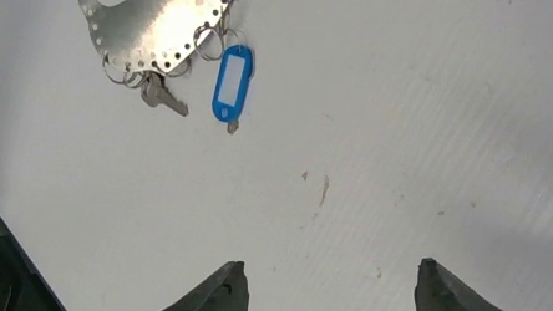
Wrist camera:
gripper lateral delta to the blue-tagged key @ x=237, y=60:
6.1 centimeters to the left.
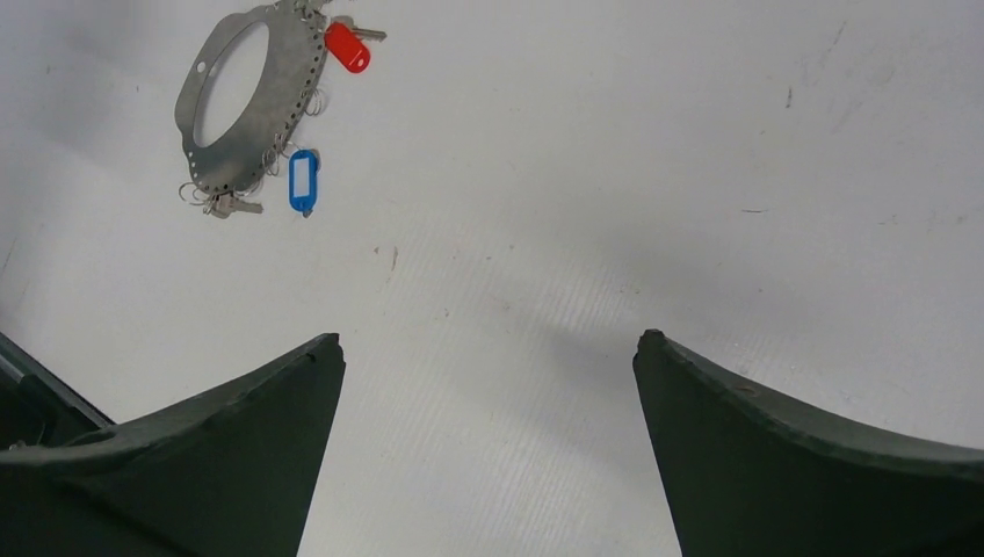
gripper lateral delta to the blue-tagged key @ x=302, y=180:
14.6 centimeters to the left.
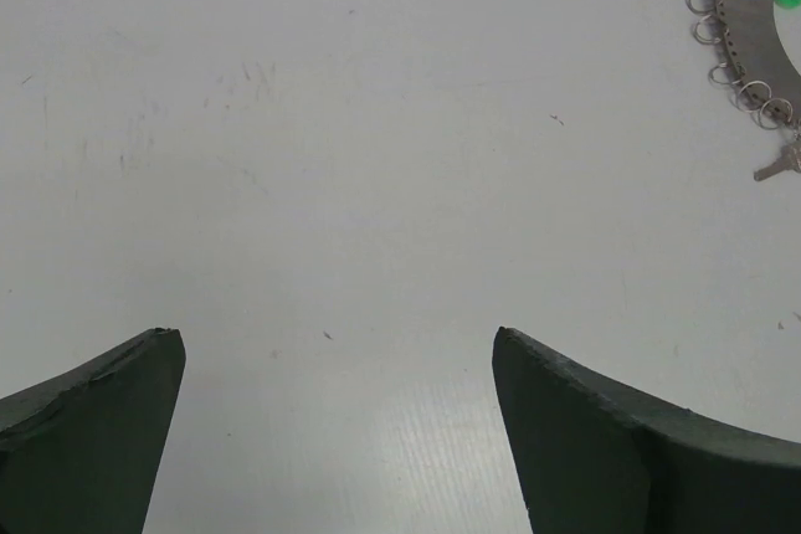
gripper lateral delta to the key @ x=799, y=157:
32.3 centimeters to the right.
